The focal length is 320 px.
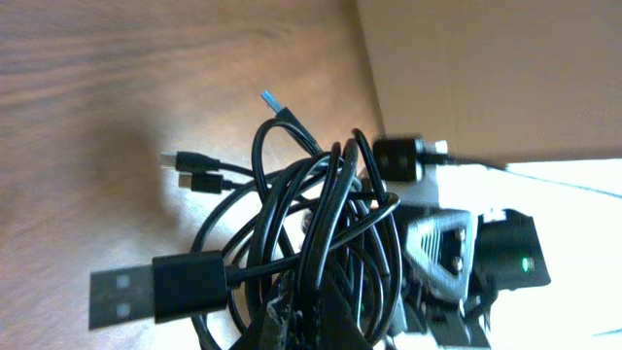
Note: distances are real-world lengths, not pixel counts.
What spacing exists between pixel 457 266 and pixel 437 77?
643 millimetres

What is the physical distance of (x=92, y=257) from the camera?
22.3 centimetres

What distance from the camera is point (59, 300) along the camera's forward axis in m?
0.204

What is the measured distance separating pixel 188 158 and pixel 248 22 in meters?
0.219

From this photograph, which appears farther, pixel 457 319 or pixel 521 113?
pixel 521 113

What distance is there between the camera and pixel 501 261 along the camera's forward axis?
11.47 inches

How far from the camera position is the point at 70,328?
20.9cm

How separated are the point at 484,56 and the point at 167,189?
710 mm

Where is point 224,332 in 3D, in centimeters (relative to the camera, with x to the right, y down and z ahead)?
(-9.0, 16.2, 32.4)

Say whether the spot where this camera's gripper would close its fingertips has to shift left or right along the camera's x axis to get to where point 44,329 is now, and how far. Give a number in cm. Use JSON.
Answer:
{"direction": "left", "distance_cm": 16.7}

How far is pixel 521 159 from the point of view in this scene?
74.9 cm

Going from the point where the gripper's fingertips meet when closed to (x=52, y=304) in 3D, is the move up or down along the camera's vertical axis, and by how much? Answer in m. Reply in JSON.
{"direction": "down", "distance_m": 0.049}

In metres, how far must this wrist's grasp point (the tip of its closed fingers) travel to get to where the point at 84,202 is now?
0.203

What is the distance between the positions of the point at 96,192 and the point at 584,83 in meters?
0.842

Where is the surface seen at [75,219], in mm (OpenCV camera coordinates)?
(-163, 30, 215)

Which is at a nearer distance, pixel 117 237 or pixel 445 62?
pixel 117 237

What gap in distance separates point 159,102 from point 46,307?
172 mm

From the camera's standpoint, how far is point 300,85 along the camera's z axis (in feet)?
1.621

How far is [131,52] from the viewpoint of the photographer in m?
0.258

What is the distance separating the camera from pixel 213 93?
1.095 ft

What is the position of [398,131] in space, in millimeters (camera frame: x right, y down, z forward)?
(234, -118, 847)

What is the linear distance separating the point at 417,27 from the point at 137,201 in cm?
70.8

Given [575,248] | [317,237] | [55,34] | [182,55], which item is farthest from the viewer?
[575,248]

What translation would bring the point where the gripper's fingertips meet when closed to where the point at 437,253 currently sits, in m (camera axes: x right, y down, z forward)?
(0.088, 0.020, 0.122)

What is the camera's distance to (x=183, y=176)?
0.941ft

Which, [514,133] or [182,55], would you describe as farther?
[514,133]

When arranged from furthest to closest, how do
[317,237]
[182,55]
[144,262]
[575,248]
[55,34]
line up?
[575,248] → [182,55] → [144,262] → [55,34] → [317,237]
